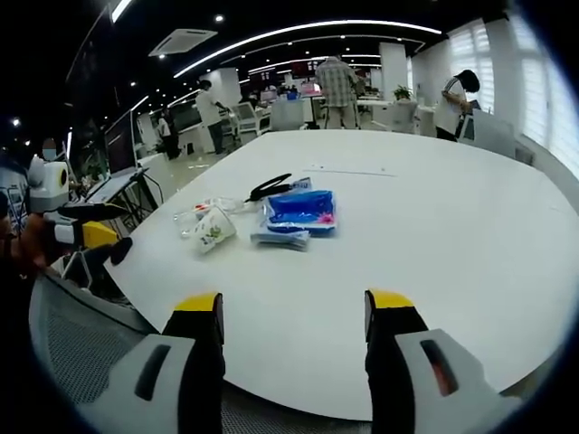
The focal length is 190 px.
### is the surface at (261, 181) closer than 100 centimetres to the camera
yes

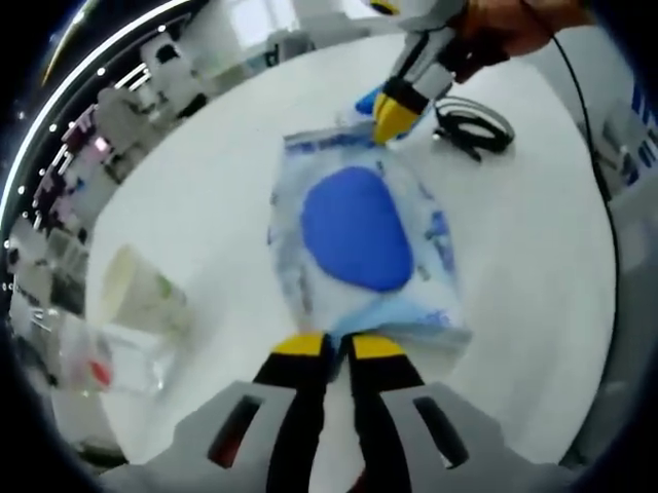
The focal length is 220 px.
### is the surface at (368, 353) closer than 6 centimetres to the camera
no

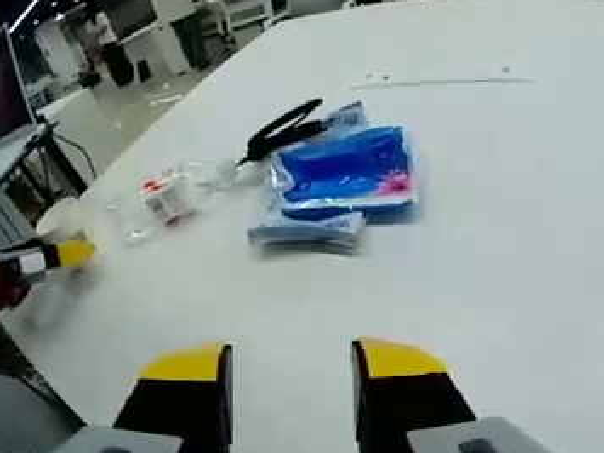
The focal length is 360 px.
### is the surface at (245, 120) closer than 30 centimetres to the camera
no

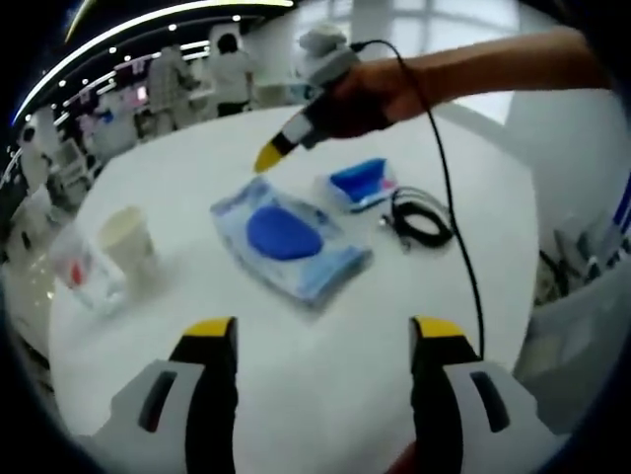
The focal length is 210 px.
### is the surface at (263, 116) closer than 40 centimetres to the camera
no

